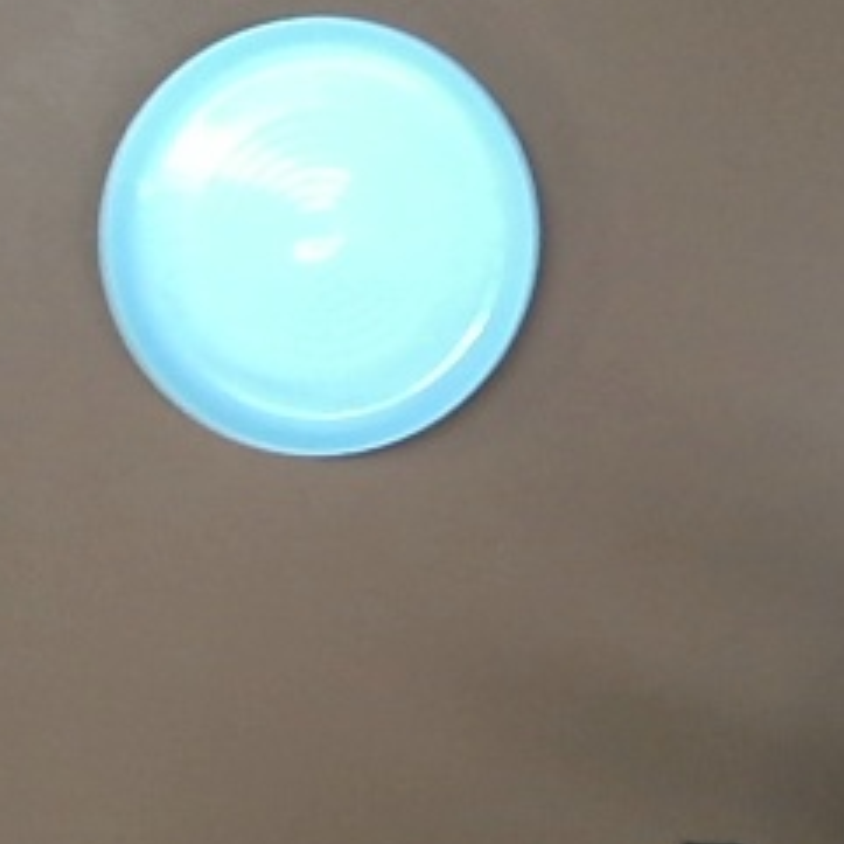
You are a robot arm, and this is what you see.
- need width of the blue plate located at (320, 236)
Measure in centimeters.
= 18.9
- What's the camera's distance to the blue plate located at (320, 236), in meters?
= 0.590
